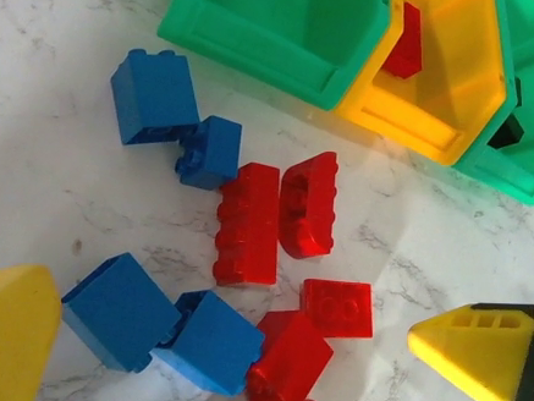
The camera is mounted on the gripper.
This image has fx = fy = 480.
Rotate the picture 90 degrees anticlockwise: which edge, bottom or top, is the orange-yellow bin at (461, 71) now closer to?

Top.

Where should a robot be, right or left of the blue brick at (116, 309), to pull it away from the side edge of the picture it's nearest?

Right.

